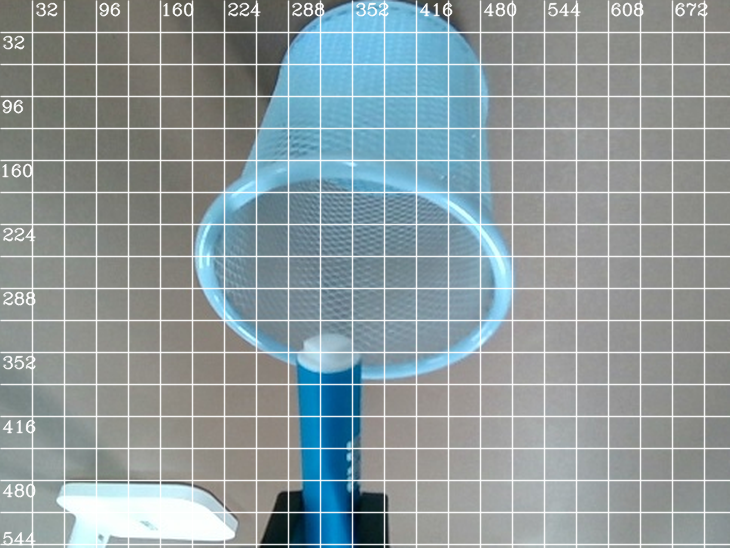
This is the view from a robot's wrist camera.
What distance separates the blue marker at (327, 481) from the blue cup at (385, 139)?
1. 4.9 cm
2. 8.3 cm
2.
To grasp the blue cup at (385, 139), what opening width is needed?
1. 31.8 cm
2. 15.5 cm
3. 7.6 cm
3.
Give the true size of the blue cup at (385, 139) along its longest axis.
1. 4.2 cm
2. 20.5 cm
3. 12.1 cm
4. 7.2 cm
3.
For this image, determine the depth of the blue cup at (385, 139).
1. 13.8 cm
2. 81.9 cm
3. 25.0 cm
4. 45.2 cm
1.
